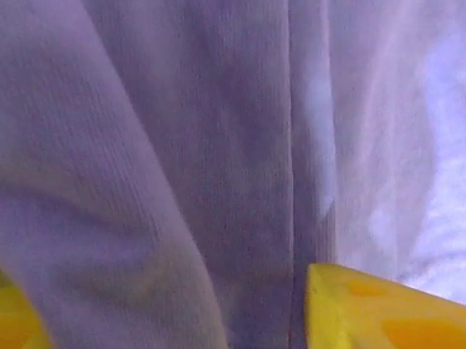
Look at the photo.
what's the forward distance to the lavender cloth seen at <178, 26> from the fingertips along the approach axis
Approximately 1.1 cm.
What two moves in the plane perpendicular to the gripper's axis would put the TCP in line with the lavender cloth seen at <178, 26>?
Left by 0.5 cm; up by 4.2 cm.
